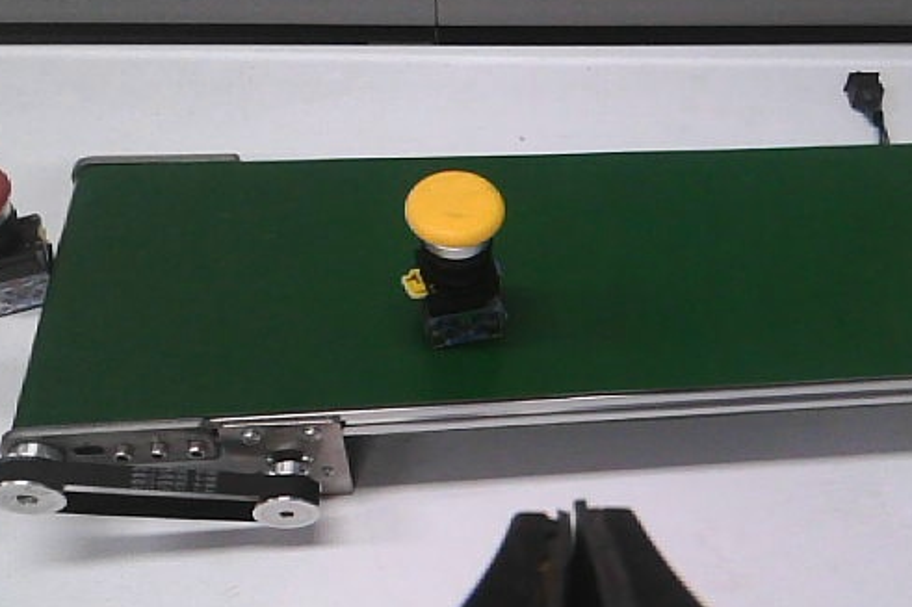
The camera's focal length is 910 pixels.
Not the length, the width: how wide is the yellow button near (452, 206)? Answer in millimeters. 37
What is the distance between the camera and the yellow button near (452, 206)? Answer in millimeters. 348
